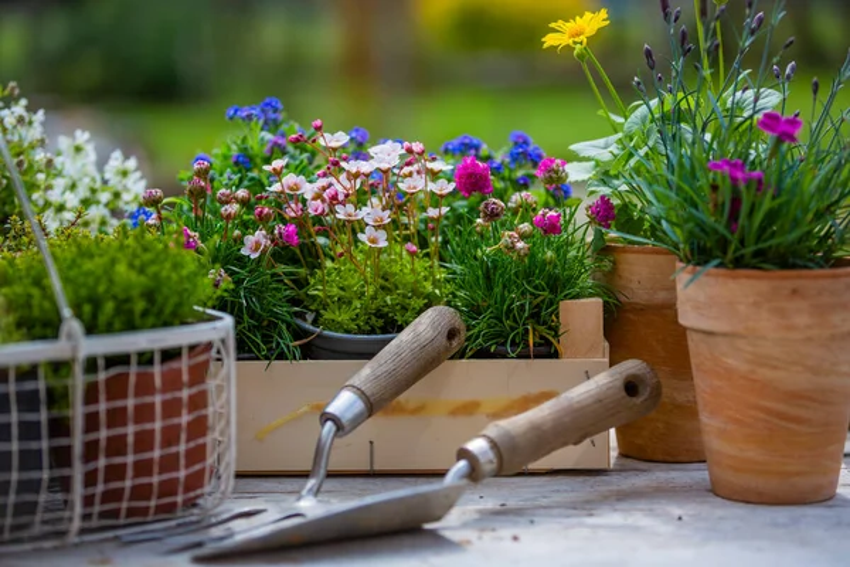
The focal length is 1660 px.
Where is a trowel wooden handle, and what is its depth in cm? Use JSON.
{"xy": [567, 420], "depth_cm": 98.8}
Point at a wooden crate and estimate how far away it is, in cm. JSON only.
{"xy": [415, 411], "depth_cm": 106.4}
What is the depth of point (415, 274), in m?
1.101
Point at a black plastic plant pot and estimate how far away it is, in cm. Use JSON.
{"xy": [340, 343], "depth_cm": 106.8}
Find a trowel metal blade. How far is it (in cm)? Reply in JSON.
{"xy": [350, 520], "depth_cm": 91.1}
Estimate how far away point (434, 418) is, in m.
1.064
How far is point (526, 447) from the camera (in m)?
0.971
